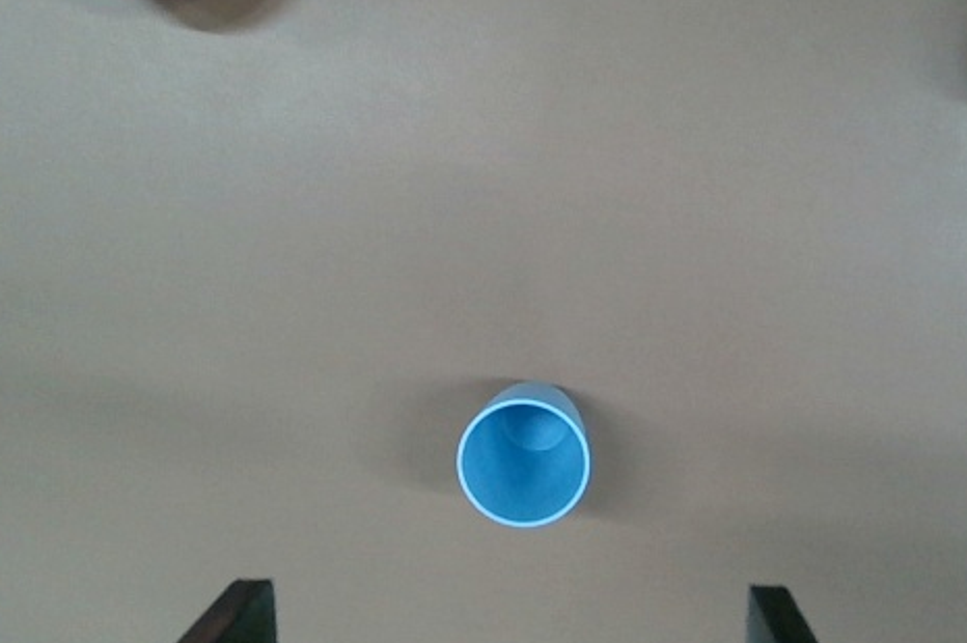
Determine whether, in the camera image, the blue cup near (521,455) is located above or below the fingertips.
above
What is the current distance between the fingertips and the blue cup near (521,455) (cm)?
approx. 40.8 cm
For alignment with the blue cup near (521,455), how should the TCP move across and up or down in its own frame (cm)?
left 2.1 cm, then down 8.8 cm
